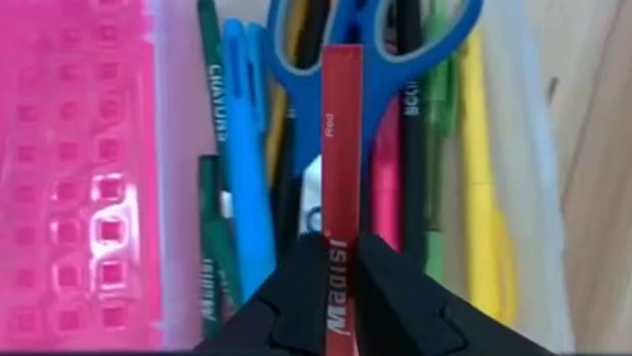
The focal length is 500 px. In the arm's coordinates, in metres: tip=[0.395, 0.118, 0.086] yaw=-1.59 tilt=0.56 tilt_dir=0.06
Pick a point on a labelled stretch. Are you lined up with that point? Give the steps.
Labelled stretch: pixel (339, 217)
Where the gripper would land: (334, 268)
Error right in the image ≈ -0.002 m
Error up in the image ≈ 0.007 m
Image right, in the arm's axes = (cos(yaw), sin(yaw)) = (cos(-1.59), sin(-1.59)) = (-0.019, -1.000)
Image up, in the arm's axes = (-sin(yaw), cos(yaw)) = (1.000, -0.019)
Move = error right × image right + error up × image up = -0.002 × (-0.019, -1.000) + 0.007 × (1.000, -0.019) = (0.007, 0.002) m
New position = tip + move = (0.395, 0.118) + (0.007, 0.002) = (0.402, 0.120) m
Distance to move = √(0.007² + 0.002²) = 0.007 m
Lined up (within 0.02 m)? 0.007 < 0.02, so yes
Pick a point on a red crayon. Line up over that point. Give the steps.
Red crayon: pixel (339, 122)
Where the gripper would land: (334, 268)
Error right in the image ≈ -0.001 m
Error up in the image ≈ 0.023 m
Image right, in the arm's axes = (cos(yaw), sin(yaw)) = (cos(-1.59), sin(-1.59)) = (-0.019, -1.000)
Image up, in the arm's axes = (-sin(yaw), cos(yaw)) = (1.000, -0.019)
Move = error right × image right + error up × image up = -0.001 × (-0.019, -1.000) + 0.023 × (1.000, -0.019) = (0.023, 0.001) m
New position = tip + move = (0.395, 0.118) + (0.023, 0.001) = (0.418, 0.119) m
Distance to move = √(0.023² + 0.001²) = 0.023 m
Lined up before the move (within 0.02 m)? 0.023 ≥ 0.02, so no
